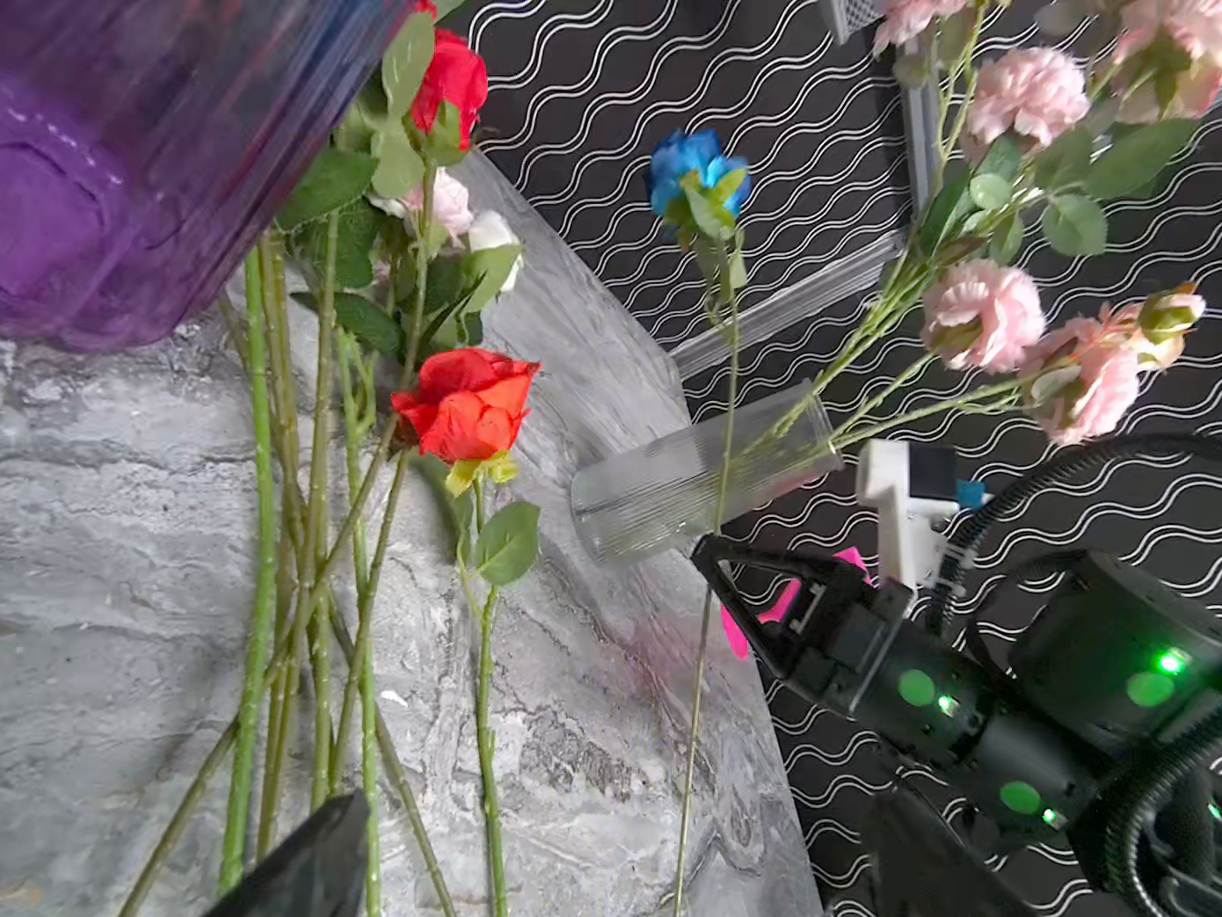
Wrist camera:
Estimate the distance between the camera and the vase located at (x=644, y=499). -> It's 0.457m away.
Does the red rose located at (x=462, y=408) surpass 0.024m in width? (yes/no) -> yes
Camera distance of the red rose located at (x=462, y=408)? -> Somewhere near 0.285m.
